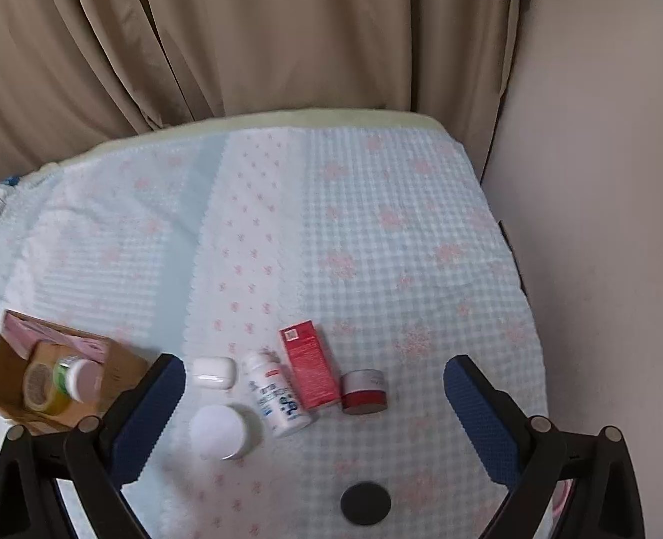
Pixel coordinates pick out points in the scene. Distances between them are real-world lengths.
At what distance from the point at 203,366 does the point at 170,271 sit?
176mm

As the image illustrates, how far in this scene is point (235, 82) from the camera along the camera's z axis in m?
0.617

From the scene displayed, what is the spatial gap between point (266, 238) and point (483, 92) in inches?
23.27

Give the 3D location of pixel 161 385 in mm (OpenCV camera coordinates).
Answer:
(-55, 38, 84)

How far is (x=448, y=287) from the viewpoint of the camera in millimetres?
411

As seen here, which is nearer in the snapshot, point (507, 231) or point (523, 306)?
point (523, 306)

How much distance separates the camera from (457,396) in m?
0.098

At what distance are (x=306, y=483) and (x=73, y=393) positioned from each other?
32.7 centimetres

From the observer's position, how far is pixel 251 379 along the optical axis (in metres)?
0.325

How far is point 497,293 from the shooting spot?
402mm

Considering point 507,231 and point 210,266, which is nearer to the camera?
point 210,266

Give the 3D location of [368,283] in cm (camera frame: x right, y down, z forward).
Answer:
(5.0, 1.9, 41.8)

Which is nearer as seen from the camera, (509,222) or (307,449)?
(307,449)

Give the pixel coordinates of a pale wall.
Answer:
(610, 178)

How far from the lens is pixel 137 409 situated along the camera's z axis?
69 mm

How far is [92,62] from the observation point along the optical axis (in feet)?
1.546

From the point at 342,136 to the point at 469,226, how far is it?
30.7 cm

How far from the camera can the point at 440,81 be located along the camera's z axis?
0.630 m
